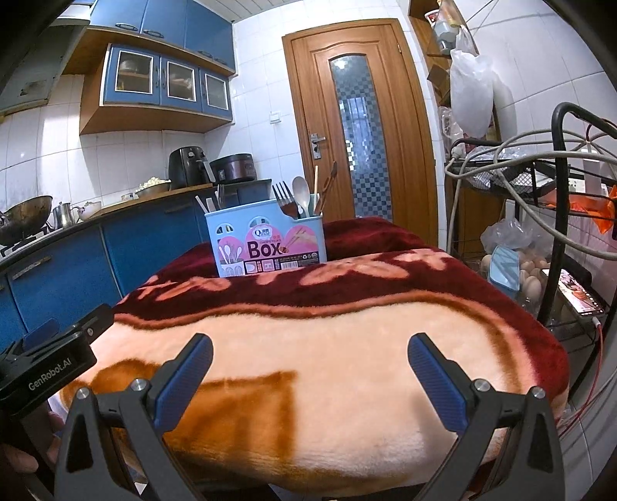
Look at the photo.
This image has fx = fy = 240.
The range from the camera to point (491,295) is 192 millimeters.
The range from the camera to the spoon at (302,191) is 393 millimeters.
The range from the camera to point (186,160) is 1090 millimeters.
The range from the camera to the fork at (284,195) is 323 millimeters.
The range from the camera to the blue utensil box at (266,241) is 359 millimeters.
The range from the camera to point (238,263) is 374 millimeters.
